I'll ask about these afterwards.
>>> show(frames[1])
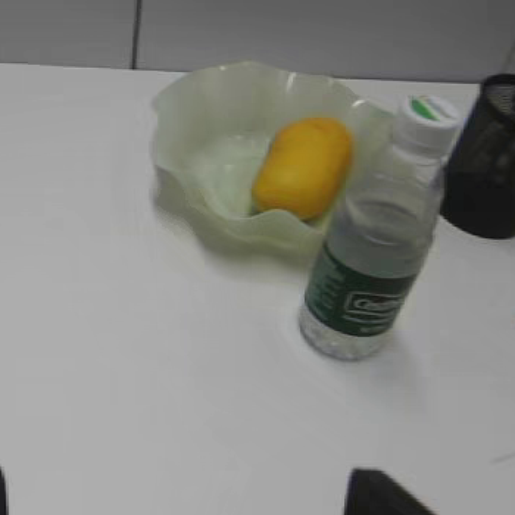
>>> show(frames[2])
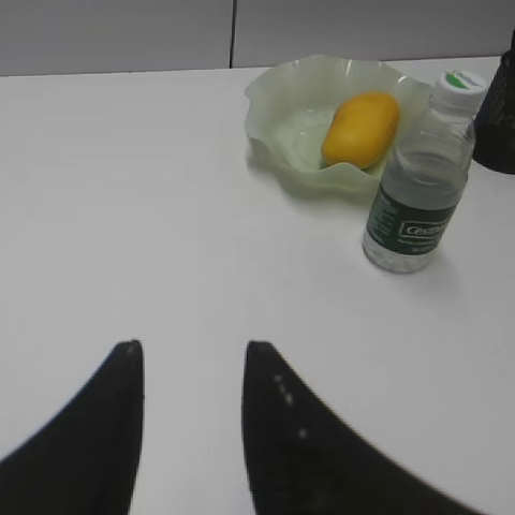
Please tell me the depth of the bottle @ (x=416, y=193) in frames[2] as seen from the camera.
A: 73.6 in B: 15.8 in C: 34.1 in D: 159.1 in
B
